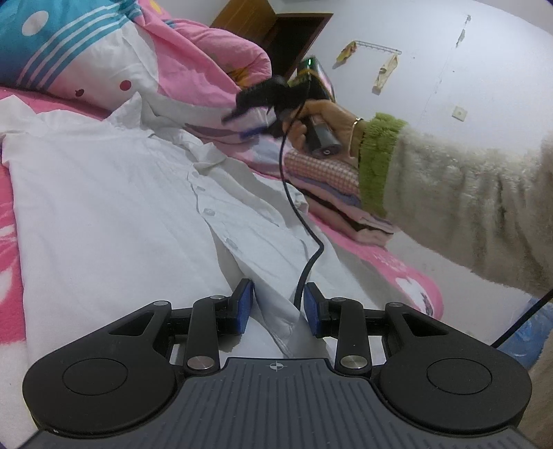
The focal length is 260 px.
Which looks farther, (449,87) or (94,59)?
(449,87)

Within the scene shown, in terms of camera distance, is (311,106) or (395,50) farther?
(395,50)

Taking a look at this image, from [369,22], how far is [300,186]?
1.89 metres

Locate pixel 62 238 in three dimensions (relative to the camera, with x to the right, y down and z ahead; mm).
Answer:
(-114, 5, 103)

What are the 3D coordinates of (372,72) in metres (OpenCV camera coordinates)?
(0.647, -1.082, 1.472)

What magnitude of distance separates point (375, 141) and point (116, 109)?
0.40 metres

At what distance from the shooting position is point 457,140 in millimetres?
1133

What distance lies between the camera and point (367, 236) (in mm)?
579

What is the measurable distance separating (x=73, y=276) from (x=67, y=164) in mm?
130

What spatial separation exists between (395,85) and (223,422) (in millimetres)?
1815

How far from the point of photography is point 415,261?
4.175 ft

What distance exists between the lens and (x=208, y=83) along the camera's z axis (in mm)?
446

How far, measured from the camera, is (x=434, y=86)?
1210mm

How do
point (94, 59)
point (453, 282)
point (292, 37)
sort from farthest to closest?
point (292, 37) > point (453, 282) > point (94, 59)

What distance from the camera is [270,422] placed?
0.04 m

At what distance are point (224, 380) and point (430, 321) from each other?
69 mm

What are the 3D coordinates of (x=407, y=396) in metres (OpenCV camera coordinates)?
(0.030, 0.039, 0.046)

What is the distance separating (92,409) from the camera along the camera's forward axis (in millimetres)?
37

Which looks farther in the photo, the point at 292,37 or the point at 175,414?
the point at 292,37

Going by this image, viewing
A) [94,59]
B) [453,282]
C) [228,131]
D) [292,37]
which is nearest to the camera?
[94,59]

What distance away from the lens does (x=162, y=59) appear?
1.208 feet

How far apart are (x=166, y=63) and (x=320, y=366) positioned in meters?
0.51

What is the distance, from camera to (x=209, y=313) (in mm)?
88
